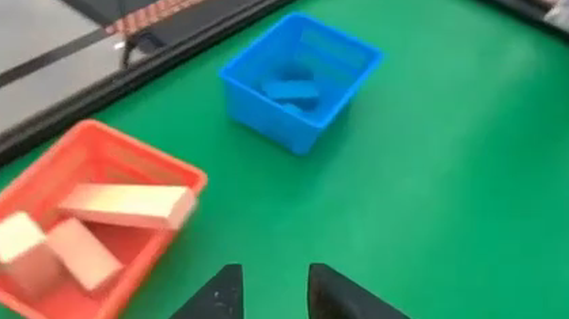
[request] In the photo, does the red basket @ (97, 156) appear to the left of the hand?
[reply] Yes
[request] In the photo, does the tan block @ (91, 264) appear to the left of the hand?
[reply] Yes
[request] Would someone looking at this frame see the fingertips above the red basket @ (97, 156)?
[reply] No.
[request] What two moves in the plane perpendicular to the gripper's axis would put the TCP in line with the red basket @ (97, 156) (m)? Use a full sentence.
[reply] Aligning the claw with the red basket @ (97, 156) in the gripper frame takes 0.132 metres left and 0.029 metres down.
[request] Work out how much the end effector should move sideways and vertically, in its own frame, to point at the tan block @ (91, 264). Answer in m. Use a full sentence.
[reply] Aligning the claw with the tan block @ (91, 264) in the end effector's frame takes 0.118 metres left and 0.089 metres down.
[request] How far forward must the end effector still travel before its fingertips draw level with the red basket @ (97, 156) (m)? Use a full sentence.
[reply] Along the tool axis, the red basket @ (97, 156) sits beyond the tool tip by 0.265 metres.
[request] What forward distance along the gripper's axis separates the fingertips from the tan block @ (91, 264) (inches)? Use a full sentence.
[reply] The approach-axis offset between the TCP and the tan block @ (91, 264) is 7.3 inches.
